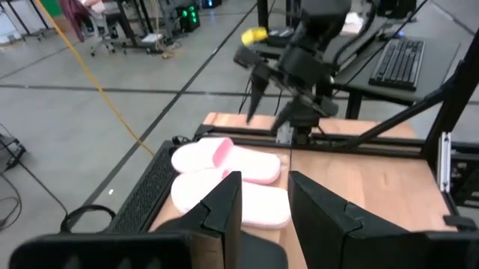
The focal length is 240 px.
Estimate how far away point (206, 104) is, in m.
2.586
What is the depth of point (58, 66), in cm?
385.5
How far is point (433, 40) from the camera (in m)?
1.229
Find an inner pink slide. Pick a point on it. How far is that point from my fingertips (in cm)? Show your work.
Where the fingertips would meet: pixel (263, 179), depth ≈ 11.0 cm
Inner pink slide: pixel (212, 153), depth ≈ 52.1 cm
Ahead = object depth − fingertip depth = 52.1 − 11.0 = 41.1 cm
Right of the fingertips ≈ -7.3 cm
Down from the fingertips ≈ 1.7 cm
Straight-line distance = √(ahead² + right² + down²) = √(41.1² + (-7.3)² + 1.7²) = 41.8 cm
